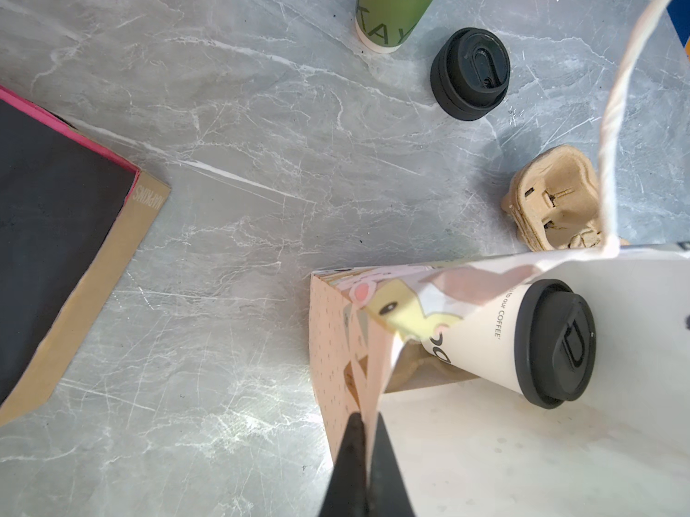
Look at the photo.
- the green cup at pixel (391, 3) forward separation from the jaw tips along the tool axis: 285 mm
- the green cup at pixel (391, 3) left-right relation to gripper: right
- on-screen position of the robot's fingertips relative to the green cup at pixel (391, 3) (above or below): below
